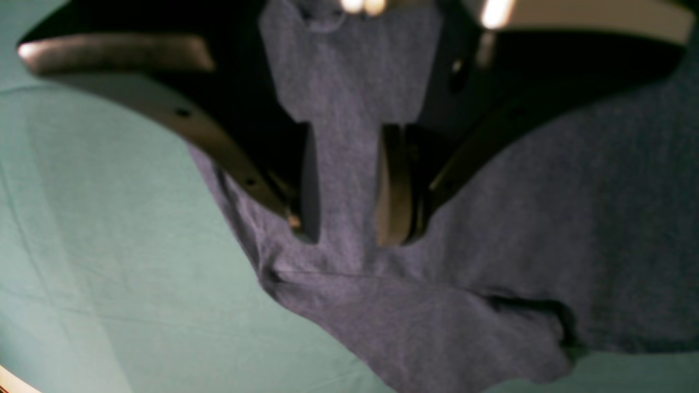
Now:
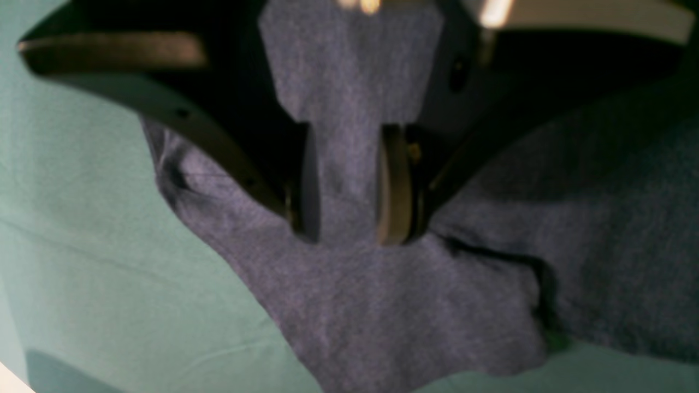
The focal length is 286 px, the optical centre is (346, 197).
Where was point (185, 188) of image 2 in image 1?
[280, 281]
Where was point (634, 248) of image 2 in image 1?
[628, 287]
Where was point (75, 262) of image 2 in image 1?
[197, 336]
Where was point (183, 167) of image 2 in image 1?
[275, 267]
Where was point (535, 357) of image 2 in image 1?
[565, 368]
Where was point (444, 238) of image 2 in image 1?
[487, 297]
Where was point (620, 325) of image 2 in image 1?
[622, 336]
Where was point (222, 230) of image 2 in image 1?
[316, 308]
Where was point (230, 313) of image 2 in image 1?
[326, 357]
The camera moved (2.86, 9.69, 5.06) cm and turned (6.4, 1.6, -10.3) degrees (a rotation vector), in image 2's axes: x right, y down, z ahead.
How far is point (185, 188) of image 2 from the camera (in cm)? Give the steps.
In image 1: (280, 281)
Lens distortion: small
Without the rotation = (280, 281) rotated by (-6.4, -1.6, 10.3) degrees = (251, 303)
Parallax in y = 303 - 188 = 115 px
Pixels from centre = 303 - 197 = 106 px
Depth = (focal length × move down - pixels from centre × move ahead) / parallax = (286 × 9.69 - 106 × 5.06) / 115 = (2771.34 - 536.36) / 115 = 2234.98 / 115 = 19.4 cm
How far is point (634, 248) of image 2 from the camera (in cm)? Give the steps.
In image 1: (628, 287)
Lens distortion: small
Without the rotation = (628, 287) rotated by (-6.4, -1.6, 10.3) degrees = (603, 371)
Parallax in y = 371 - 248 = 123 px
Pixels from centre = 371 - 197 = 174 px
Depth = (focal length × move down - pixels from centre × move ahead) / parallax = (286 × 9.69 - 174 × 5.06) / 123 = (2771.34 - 880.44) / 123 = 1890.9 / 123 = 15.4 cm
